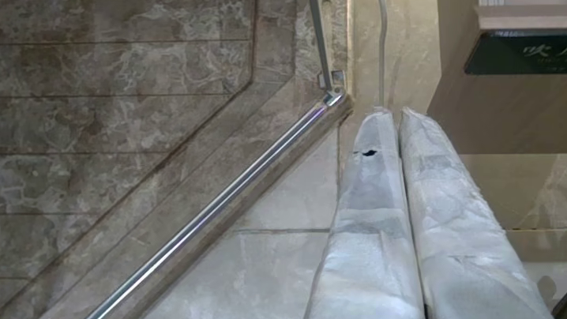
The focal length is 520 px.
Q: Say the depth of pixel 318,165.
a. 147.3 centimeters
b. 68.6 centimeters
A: b. 68.6 centimeters
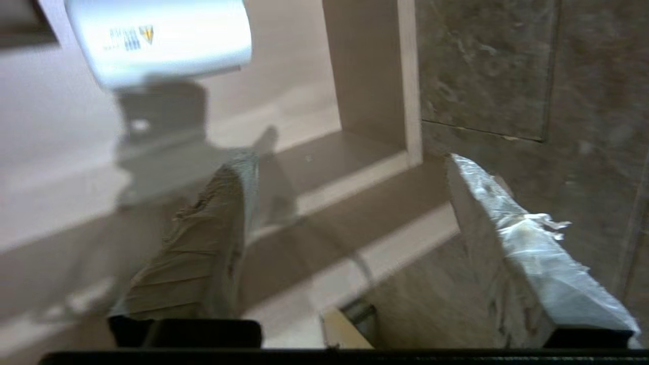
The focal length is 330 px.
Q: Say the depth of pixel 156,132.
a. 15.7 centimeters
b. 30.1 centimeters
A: b. 30.1 centimeters
